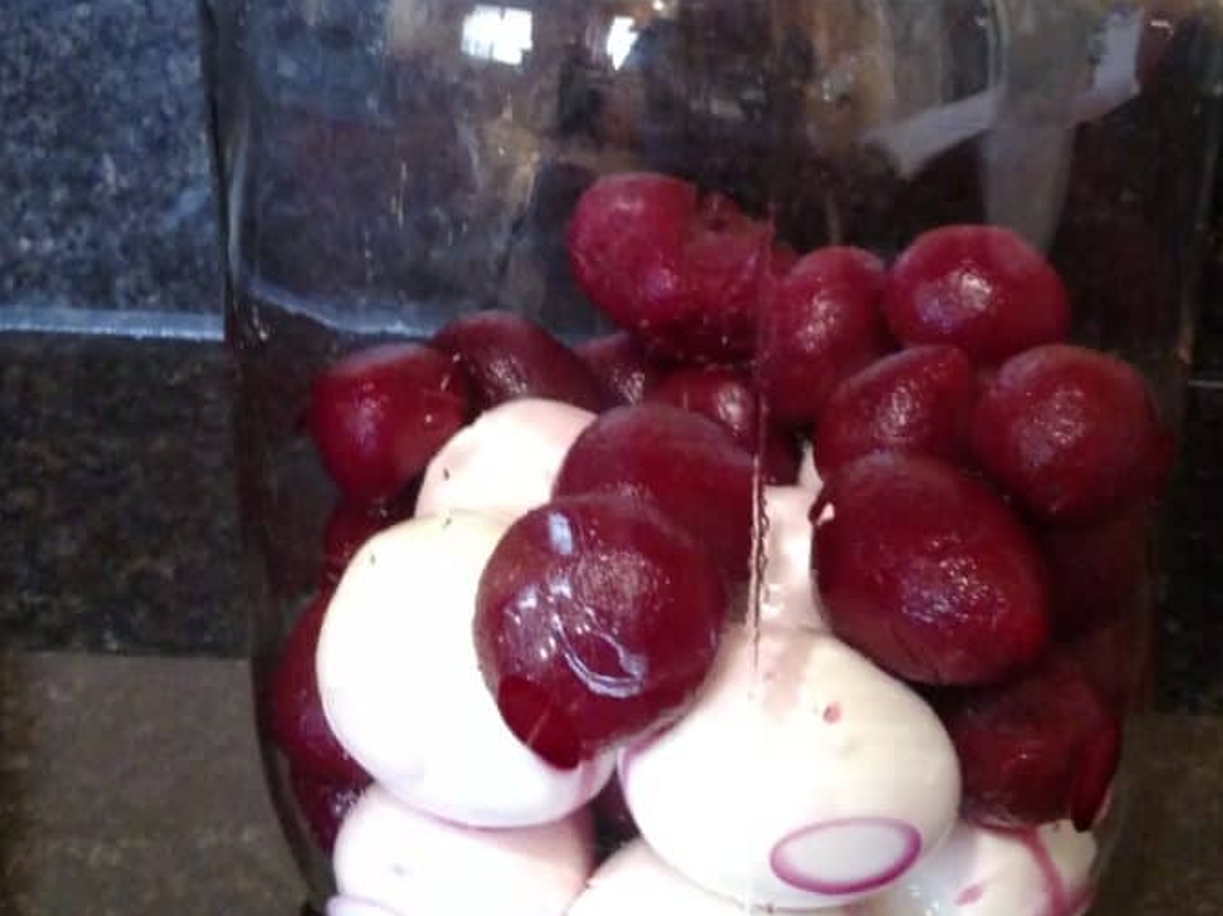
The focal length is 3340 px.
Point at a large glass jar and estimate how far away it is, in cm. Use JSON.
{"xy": [713, 224], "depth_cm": 54.3}
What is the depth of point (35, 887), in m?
0.576
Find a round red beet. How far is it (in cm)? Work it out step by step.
Pixel: (595, 625)
Endpoints: (531, 748), (654, 509)
Span in pixels = sqrt((654 - 531)^2 + (748 - 509)^2) = 269 px
Actual span ≈ 3.8 cm
Depth = focal length * actual span / span in pixels = 3340 * 3.8 / 269 = 47.2 cm
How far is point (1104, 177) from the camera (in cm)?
57.2
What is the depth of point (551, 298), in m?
0.573
